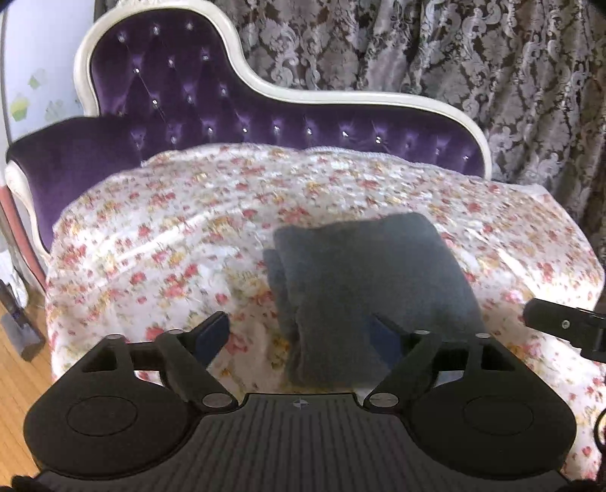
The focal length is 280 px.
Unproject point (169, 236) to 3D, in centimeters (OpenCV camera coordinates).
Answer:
(-18.9, -2.4, 38.3)

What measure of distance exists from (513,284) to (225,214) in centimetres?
43.8

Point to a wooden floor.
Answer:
(19, 379)

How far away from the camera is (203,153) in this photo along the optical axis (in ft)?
2.112

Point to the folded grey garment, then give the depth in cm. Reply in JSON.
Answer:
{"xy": [364, 288], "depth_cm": 25.6}

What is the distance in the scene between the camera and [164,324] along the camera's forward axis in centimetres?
24.4

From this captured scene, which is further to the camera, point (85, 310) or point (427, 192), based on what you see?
point (427, 192)

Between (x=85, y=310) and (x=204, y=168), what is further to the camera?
(x=204, y=168)

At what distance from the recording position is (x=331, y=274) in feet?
0.895

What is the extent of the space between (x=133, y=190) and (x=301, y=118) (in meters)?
0.474

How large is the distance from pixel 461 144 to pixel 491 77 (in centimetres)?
25.9

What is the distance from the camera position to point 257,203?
0.459m

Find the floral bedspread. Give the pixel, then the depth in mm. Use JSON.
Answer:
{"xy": [159, 235], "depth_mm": 385}

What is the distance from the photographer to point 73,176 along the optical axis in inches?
17.54

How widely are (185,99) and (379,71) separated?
53.7 cm

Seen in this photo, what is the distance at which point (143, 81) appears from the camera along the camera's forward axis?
56.3 centimetres

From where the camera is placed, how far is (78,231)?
0.386m

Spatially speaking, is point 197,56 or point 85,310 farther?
point 197,56

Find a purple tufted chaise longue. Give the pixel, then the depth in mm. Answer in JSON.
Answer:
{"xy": [163, 98], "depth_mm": 617}

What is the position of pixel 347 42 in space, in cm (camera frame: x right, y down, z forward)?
(13.0, -55.8, 58.9)

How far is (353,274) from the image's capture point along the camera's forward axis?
27.1 centimetres
